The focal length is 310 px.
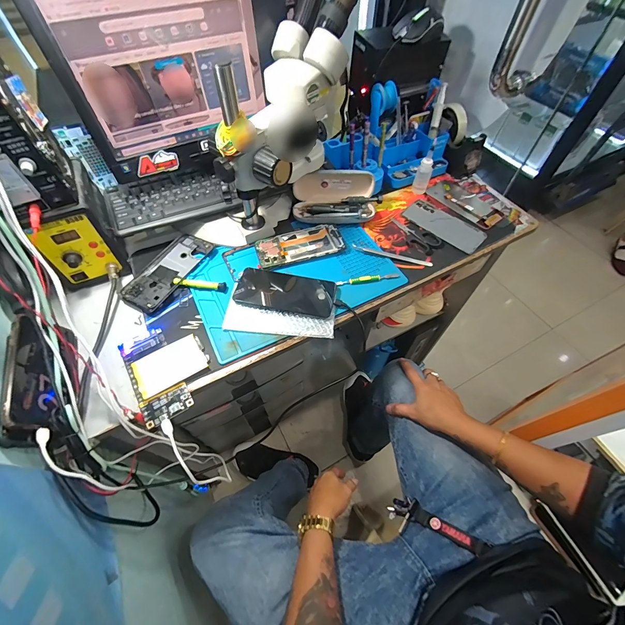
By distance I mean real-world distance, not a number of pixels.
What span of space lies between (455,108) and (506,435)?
0.654m

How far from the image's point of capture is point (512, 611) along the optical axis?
1.063 feet

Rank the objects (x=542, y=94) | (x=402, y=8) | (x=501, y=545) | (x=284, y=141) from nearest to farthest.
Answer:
(x=501, y=545) → (x=284, y=141) → (x=402, y=8) → (x=542, y=94)

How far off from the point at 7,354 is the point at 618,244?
220.2 cm

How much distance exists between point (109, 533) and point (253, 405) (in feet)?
1.463

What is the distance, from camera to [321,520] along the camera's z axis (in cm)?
49.2

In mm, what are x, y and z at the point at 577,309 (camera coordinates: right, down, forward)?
(1139, -14, 1311)

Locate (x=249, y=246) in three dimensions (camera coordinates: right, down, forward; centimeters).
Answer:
(-11.7, -12.2, 56.6)

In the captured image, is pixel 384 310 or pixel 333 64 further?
pixel 384 310

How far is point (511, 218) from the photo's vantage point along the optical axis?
2.024 feet

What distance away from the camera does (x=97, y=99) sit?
43.8 centimetres

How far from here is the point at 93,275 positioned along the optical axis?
20.05 inches

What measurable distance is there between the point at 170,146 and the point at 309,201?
0.263 m

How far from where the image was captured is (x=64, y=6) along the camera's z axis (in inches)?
14.44

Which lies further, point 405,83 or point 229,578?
point 405,83

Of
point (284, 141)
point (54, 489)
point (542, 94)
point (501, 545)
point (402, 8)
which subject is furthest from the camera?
point (542, 94)

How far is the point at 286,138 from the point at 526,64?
19.31 inches

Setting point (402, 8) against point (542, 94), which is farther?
point (542, 94)

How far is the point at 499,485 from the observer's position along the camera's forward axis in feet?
1.608

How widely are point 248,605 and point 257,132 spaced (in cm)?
68.2

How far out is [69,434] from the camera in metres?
0.359

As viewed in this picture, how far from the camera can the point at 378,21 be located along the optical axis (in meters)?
0.668

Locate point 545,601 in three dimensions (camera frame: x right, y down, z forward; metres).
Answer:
(0.254, 0.316, 0.333)
